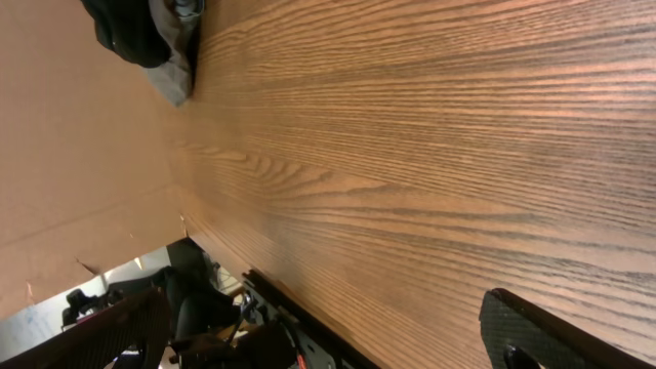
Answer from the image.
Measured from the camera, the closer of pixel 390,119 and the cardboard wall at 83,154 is pixel 390,119.
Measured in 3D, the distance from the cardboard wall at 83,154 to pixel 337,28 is 71.4 cm.
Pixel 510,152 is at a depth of 18.8 cm.
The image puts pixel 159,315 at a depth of 8.9 cm.
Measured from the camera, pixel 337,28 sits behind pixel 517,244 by 7.0 cm.
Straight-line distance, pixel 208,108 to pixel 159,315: 49.2 cm.
